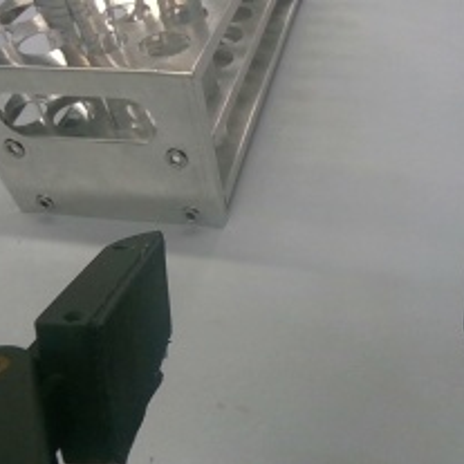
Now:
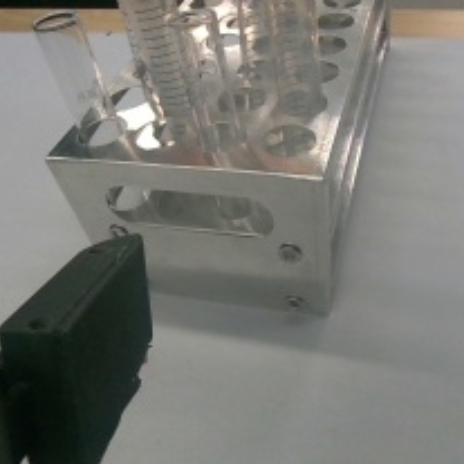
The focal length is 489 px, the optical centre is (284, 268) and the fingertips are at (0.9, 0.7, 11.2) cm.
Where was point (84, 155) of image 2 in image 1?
out of view
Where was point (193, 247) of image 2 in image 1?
[87, 160]
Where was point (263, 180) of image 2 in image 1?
[138, 78]
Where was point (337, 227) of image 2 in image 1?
[227, 138]
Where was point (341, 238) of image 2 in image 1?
[239, 156]
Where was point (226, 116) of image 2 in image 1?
[109, 27]
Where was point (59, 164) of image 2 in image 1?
out of view
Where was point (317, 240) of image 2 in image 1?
[198, 142]
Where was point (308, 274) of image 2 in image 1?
[197, 180]
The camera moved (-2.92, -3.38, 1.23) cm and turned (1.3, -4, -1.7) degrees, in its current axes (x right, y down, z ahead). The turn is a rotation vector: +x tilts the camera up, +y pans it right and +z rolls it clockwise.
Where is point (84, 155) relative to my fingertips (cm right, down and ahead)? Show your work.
In image 1: out of view, so can't triangulate
Depth by eye: about 17.2 cm
Right of the camera = (x - centre x) * depth / focal length = (84 - 284) * 17.2 / 489 = -7.0 cm
Down from the camera = (y - centre y) * depth / focal length = (155 - 268) * 17.2 / 489 = -4.0 cm
Offset = (right, down, depth) - fingertips = (-7.0, -4.0, 17.2) - (0.9, 0.7, 11.2) = (-7.9, -4.7, 6.0) cm
Between the fingers? no
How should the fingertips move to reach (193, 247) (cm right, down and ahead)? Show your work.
In image 1: (87, 160)
Lens distortion: small
Without the rotation = (87, 160) rotated by (-1.3, 4, 1.7) degrees = (129, 169)
Shift in y = 169 - 247 = -78 px
Pixels from centre = 169 - 268 = -99 px
Depth = (focal length * move down - pixels from centre * move ahead) / shift = (489 * (-3.38) - (-99) * 1.23) / (-78) = (-1652.82 - (-121.77)) / (-78) = -1531.05 / (-78) = 19.6 cm
Right of the camera = (x - centre x) * depth / focal length = (193 - 284) * 19.6 / 489 = -3.6 cm
Down from the camera = (y - centre y) * depth / focal length = (247 - 268) * 19.6 / 489 = -0.8 cm
Offset = (right, down, depth) - fingertips = (-3.6, -0.8, 19.6) - (0.9, 0.7, 11.2) = (-4.5, -1.5, 8.4) cm
Between the fingers? no
